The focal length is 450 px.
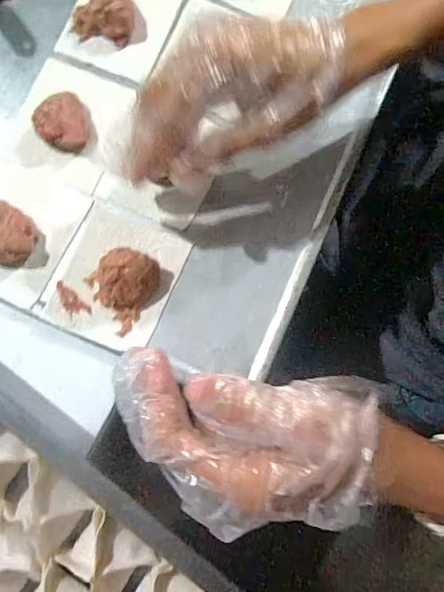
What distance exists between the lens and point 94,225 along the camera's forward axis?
12.28 inches

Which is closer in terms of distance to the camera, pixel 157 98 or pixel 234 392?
pixel 234 392

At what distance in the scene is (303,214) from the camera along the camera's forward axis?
31.5 centimetres

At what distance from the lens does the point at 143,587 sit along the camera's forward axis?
262 millimetres

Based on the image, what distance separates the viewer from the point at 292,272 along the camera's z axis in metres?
0.31

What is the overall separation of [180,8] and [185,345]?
0.26m

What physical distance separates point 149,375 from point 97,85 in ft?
0.77

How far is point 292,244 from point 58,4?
259 mm

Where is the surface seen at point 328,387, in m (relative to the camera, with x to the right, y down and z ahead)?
(0.044, 0.038, 0.187)

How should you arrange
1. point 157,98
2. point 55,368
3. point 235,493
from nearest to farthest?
point 235,493 → point 157,98 → point 55,368

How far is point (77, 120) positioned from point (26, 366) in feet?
0.56

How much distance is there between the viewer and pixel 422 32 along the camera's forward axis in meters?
0.23

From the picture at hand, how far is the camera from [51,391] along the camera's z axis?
29.8 cm

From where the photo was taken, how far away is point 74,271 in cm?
30.4

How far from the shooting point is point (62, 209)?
312mm

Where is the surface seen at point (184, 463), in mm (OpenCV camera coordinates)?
(-16, 70, 192)

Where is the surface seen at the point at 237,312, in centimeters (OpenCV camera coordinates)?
(1.0, 1.1, 30.3)

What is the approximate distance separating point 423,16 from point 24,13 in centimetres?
28.7

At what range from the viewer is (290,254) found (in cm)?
30.9

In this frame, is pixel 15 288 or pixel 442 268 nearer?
pixel 15 288

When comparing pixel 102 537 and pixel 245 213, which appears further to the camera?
pixel 245 213

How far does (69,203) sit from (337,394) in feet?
0.74

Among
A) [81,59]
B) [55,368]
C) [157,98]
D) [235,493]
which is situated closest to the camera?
[235,493]
